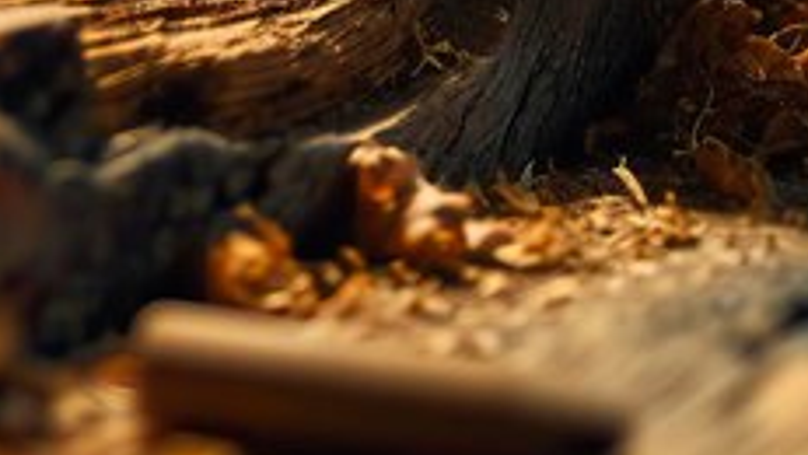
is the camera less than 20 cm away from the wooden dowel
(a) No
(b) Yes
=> a
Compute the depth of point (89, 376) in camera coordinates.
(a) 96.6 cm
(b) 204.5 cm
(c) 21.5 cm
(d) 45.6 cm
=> d
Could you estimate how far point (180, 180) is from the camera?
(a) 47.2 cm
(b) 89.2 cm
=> a
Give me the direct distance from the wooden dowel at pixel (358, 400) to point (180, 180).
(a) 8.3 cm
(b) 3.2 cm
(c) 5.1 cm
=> c
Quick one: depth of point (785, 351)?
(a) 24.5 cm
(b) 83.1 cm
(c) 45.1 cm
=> c
